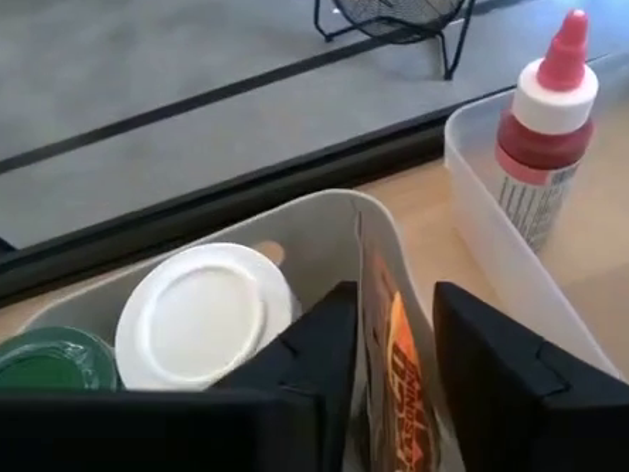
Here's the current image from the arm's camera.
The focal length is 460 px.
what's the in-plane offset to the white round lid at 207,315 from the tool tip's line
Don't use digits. left by four centimetres, down by zero centimetres
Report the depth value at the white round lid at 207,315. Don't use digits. eleven centimetres
